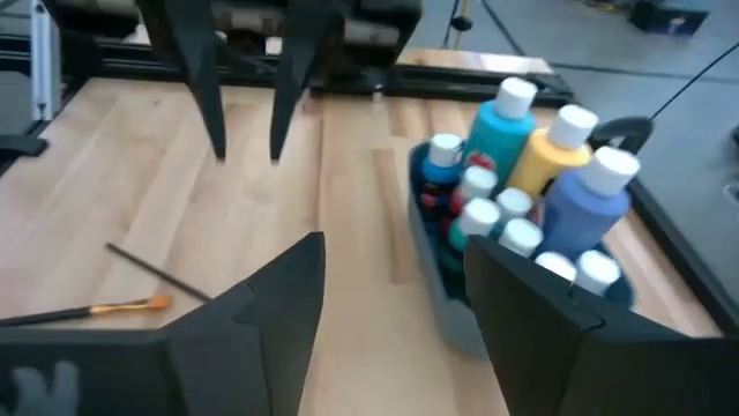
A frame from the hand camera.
**Holding the paintbrush at <155, 304> in place, does the gripper have to shift left to align with it horizontally?
Options: Yes | No**
Yes

**Versus the paintbrush at <155, 304>, is the tall blue bottle at <586, 200> further right or further left in the image?
Options: right | left**
right

**When the paintbrush at <155, 304> is moved to the tall blue bottle at <586, 200>, is the motion up or down in the image?
Options: down | up**
up

**Is it true that advancing the gripper 25 centimetres would make its fingertips undershoot the paintbrush at <155, 304>?
Options: Yes | No**
No

